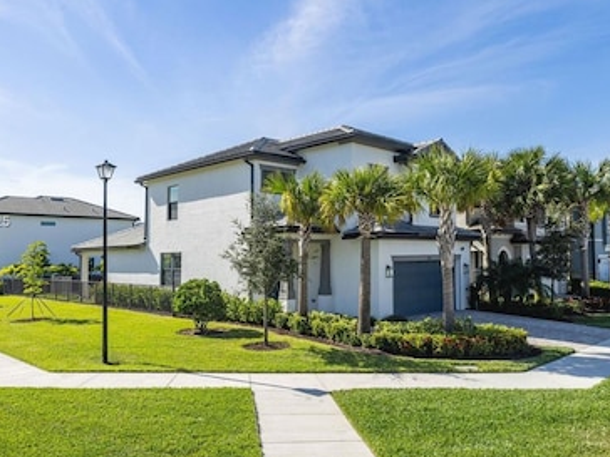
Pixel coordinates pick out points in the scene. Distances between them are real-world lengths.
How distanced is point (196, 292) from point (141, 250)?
11.2 m

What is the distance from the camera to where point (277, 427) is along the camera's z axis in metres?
7.72

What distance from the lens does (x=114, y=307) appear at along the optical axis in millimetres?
25675

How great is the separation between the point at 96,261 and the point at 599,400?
96.6 ft

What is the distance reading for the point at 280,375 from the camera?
10977mm

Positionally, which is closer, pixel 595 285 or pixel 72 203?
pixel 595 285

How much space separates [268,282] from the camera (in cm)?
1466

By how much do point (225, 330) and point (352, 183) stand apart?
23.4 ft

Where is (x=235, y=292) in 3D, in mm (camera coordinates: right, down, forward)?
(-2803, 2610, 20583)

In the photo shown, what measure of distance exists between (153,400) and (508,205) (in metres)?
18.8

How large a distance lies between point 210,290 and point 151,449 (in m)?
10.1

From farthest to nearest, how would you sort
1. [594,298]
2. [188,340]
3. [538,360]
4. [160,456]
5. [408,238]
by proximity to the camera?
[594,298] → [408,238] → [188,340] → [538,360] → [160,456]

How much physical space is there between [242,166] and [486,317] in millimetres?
11794

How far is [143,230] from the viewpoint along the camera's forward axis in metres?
28.2

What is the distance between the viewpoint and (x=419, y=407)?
8424 mm

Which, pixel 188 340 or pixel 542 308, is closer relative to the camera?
pixel 188 340

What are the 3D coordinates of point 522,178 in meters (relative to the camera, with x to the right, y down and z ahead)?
(10.03, -2.32, 22.26)

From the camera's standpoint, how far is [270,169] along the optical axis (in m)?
20.6

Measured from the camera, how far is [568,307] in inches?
795

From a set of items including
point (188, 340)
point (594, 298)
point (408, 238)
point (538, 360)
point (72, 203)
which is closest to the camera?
point (538, 360)

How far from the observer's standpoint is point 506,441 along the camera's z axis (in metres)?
6.82

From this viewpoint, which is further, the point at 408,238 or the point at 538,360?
the point at 408,238

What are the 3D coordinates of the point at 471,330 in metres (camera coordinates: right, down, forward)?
(4.65, 2.83, 13.54)
